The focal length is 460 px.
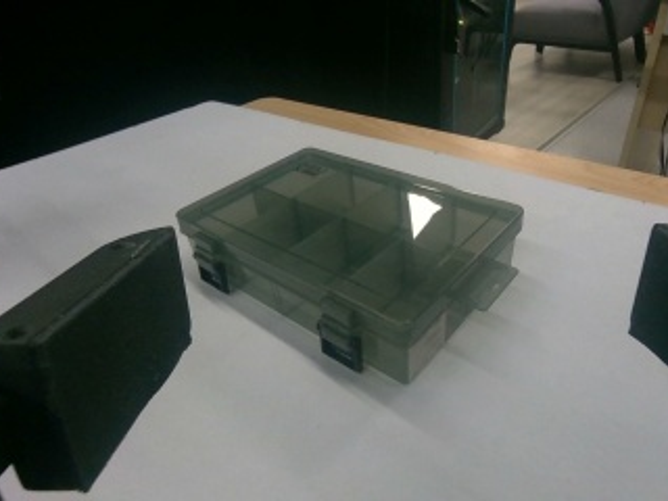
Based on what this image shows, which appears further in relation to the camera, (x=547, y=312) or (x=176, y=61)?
(x=176, y=61)

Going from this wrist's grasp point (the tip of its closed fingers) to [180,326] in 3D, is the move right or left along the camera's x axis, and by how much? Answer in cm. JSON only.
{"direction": "left", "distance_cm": 4.9}

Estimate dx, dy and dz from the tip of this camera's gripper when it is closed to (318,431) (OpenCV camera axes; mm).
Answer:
(-27, 82, 112)

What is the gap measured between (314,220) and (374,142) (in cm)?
23.6

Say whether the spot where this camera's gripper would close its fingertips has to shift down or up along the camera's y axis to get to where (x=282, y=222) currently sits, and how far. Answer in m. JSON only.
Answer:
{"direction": "up", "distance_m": 0.025}

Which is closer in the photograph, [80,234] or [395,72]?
[80,234]

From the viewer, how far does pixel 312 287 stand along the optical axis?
0.246 m

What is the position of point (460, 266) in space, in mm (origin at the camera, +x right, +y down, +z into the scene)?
(69, 9, 241)

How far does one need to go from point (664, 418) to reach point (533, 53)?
13.183 feet

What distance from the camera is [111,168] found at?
53.0 cm

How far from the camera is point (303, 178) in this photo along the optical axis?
1.179 feet

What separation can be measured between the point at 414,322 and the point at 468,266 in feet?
0.169

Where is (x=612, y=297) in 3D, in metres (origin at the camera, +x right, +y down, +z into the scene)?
(0.176, 0.030, 0.271)

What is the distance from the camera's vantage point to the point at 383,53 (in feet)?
4.659

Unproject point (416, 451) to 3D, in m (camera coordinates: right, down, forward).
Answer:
(0.038, 0.093, 0.206)

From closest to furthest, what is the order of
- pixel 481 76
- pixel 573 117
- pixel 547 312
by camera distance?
pixel 547 312 → pixel 481 76 → pixel 573 117

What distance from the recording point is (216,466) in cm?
21.6

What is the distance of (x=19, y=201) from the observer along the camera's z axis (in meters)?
0.477

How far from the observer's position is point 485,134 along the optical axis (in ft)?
6.891

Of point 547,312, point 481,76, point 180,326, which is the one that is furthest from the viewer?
point 481,76

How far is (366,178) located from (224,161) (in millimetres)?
221

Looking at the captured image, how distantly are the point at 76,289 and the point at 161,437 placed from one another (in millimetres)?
191

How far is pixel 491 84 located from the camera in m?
2.015

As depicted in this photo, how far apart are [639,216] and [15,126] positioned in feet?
3.036

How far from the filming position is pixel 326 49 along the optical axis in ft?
4.471

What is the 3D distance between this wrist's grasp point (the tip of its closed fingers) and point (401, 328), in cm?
10.6

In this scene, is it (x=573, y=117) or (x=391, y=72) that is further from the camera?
(x=573, y=117)
